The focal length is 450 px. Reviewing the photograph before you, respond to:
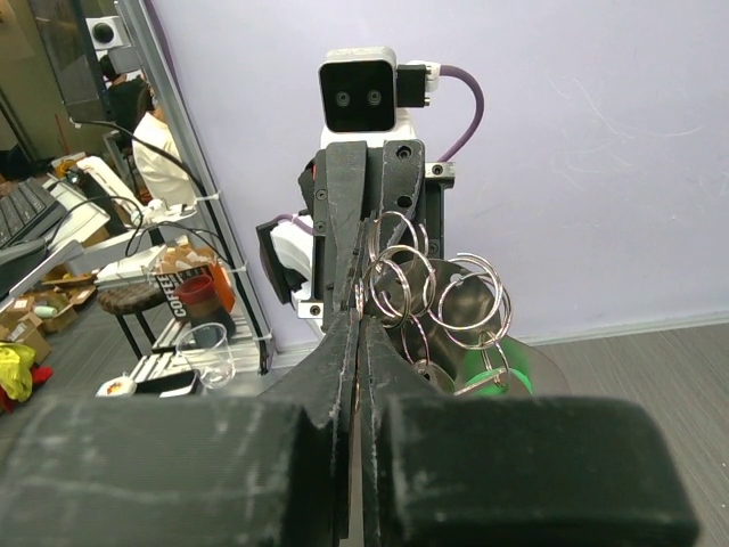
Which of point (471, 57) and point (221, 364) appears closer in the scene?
point (471, 57)

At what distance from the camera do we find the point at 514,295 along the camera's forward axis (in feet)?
2.596

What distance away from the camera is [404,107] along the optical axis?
10.06 inches

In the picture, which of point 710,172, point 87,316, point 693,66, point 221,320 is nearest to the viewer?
point 693,66

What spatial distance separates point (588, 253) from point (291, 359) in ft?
1.812

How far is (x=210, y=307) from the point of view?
3.006 ft

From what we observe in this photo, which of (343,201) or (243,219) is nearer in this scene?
(343,201)

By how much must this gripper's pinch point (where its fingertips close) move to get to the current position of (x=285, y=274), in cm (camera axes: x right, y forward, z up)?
(-10.2, 43.2, 1.7)

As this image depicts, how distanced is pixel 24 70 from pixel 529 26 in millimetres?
3911

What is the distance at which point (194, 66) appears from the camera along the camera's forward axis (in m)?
0.617

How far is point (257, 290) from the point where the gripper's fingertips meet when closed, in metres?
0.674

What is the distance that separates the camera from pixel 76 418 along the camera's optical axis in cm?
3.3

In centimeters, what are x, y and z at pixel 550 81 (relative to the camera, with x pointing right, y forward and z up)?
(25.4, 60.9, 26.3)

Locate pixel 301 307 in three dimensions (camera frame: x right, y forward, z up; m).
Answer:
(-0.036, 0.248, -0.019)

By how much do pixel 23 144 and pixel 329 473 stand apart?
4384mm

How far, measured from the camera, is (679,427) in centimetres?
56.5

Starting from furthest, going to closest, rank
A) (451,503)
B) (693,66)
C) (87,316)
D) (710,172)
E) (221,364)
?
(87,316)
(221,364)
(710,172)
(693,66)
(451,503)

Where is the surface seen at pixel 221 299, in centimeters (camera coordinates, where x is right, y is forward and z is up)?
(-31.4, 96.7, -5.7)

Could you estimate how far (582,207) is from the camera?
27.56 inches

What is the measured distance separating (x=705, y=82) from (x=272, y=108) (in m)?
0.597

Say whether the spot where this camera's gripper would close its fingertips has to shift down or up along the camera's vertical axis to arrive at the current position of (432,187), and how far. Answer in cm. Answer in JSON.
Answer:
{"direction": "up", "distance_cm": 6.6}

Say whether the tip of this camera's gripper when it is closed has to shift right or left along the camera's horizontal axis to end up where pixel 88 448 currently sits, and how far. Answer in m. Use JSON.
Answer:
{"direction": "left", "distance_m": 0.017}

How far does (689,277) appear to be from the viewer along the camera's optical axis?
2.463 ft

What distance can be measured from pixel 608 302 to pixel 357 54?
0.718 metres

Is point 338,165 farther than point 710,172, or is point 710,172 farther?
point 710,172

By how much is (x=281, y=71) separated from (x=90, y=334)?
8.793ft

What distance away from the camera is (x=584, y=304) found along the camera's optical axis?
79.1 cm
